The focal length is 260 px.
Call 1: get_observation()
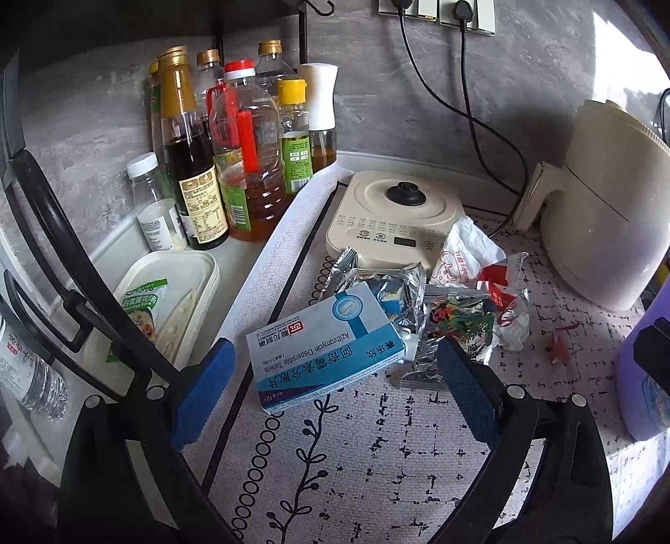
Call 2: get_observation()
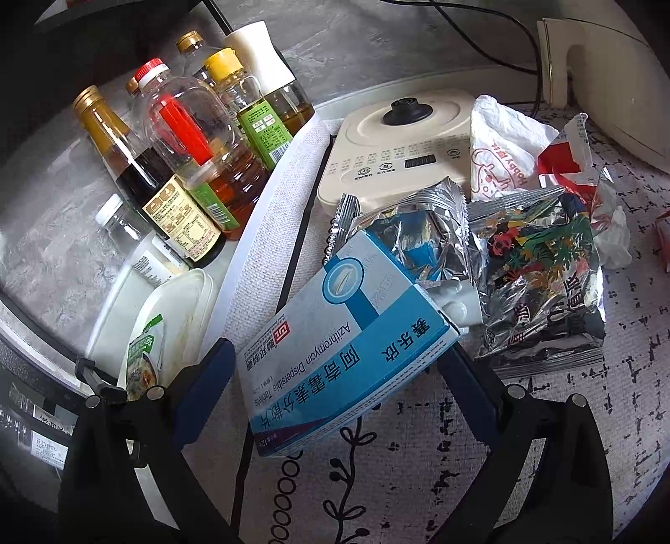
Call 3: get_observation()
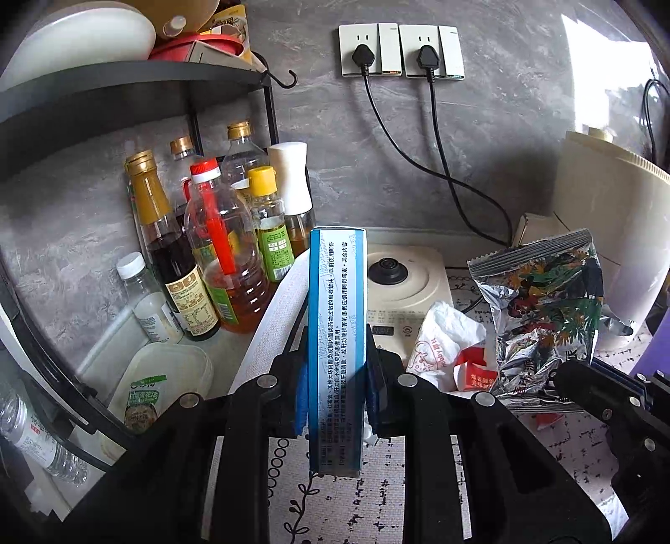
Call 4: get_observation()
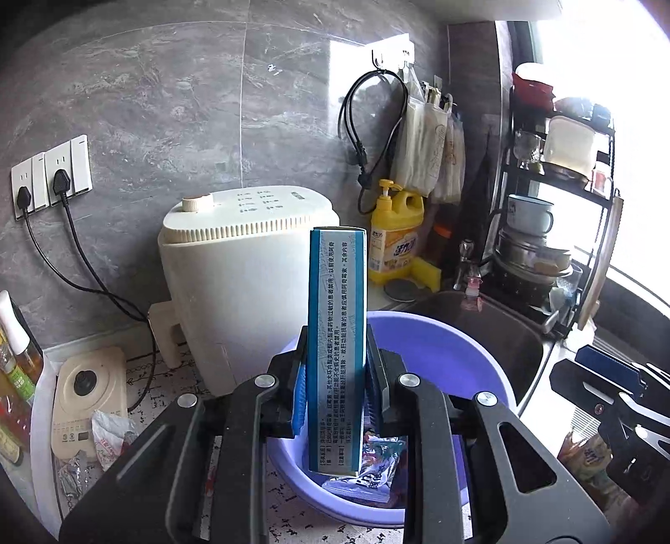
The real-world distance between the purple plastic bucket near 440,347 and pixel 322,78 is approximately 48.2 cm.
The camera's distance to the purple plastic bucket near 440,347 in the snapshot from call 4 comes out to 23.1 cm.
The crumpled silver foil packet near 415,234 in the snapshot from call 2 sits 10.8 cm from the camera.
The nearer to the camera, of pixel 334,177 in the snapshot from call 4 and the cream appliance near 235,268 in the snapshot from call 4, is the cream appliance near 235,268 in the snapshot from call 4.
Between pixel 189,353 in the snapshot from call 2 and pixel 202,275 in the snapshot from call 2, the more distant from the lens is pixel 202,275 in the snapshot from call 2.
